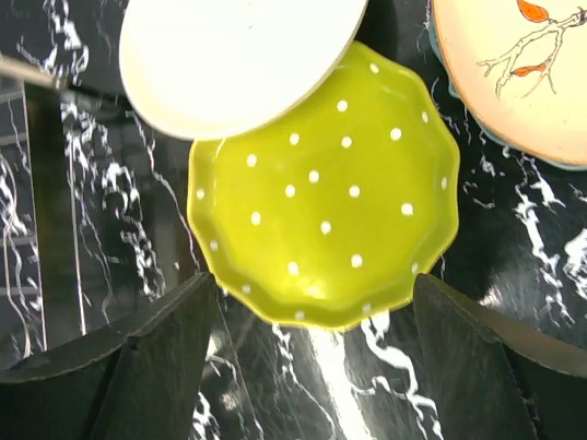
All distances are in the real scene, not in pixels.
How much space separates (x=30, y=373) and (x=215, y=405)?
1.003 feet

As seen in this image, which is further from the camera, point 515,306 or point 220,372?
point 220,372

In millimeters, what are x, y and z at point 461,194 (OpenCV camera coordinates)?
(111, -17, 276)

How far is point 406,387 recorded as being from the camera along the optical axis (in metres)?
0.29

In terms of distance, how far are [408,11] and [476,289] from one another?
0.634 feet

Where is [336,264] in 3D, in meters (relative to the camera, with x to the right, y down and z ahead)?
(0.030, 0.031, 0.298)

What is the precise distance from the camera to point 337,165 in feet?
0.98

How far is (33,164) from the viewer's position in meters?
0.31

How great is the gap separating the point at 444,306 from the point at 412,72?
19.2cm

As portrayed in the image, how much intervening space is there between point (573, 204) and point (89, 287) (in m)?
0.39

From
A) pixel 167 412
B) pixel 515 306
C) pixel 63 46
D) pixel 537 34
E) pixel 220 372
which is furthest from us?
pixel 63 46

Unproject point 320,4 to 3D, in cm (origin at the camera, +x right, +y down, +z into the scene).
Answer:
(1.9, -14.4, 28.7)

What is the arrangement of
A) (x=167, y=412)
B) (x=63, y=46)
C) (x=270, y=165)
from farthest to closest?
(x=63, y=46)
(x=270, y=165)
(x=167, y=412)

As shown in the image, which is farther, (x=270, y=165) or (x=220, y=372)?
(x=220, y=372)

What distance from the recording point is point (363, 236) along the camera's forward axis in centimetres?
29.1

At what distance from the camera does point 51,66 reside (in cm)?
40.9

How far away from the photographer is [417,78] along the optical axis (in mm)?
263

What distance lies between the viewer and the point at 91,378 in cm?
7.1

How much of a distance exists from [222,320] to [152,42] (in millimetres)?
219

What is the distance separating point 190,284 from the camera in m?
0.14

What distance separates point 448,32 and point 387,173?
0.09 meters

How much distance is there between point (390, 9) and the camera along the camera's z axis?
0.29m
